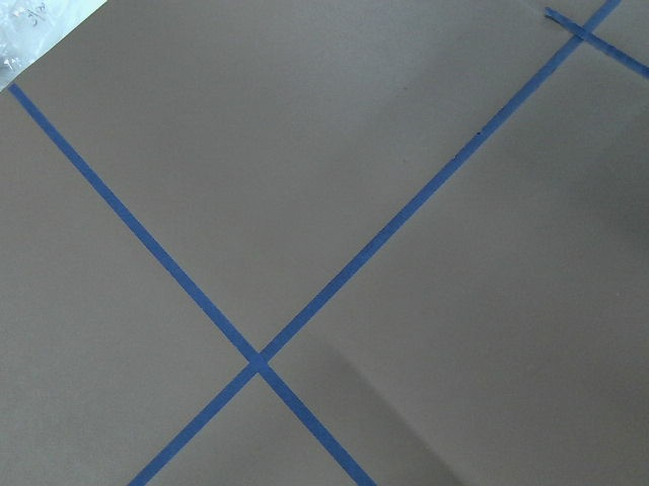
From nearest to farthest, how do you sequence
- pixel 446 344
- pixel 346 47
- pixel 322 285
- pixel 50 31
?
pixel 446 344, pixel 322 285, pixel 346 47, pixel 50 31

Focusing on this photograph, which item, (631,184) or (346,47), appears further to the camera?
(346,47)

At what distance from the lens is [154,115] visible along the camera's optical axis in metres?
0.452

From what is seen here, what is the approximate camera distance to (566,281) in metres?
0.358

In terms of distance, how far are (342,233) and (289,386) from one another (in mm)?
129

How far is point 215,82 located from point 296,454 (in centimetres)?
34.0

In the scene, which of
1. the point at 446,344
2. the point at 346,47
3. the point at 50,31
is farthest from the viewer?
the point at 50,31

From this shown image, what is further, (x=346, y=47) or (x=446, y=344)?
(x=346, y=47)

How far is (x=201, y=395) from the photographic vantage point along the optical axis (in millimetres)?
371

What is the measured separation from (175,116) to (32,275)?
7.62 inches

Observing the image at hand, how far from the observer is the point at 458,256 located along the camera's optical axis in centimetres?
37.5

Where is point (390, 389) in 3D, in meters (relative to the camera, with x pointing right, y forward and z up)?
(0.049, 0.353, -0.108)

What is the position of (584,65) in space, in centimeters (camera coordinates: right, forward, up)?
(22.5, 40.7, 15.7)

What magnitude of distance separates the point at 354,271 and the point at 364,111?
14.8 cm

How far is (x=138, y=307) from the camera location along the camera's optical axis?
399 mm

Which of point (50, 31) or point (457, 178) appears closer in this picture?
point (457, 178)

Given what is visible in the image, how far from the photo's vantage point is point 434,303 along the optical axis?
367mm

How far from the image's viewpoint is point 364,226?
39.2 centimetres

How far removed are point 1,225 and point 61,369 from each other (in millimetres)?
156

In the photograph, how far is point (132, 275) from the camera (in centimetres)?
40.8

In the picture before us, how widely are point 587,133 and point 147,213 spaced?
383 mm

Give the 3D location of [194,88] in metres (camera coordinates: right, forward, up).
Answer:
(-0.126, 0.455, 0.152)

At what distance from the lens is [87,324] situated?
1.315ft
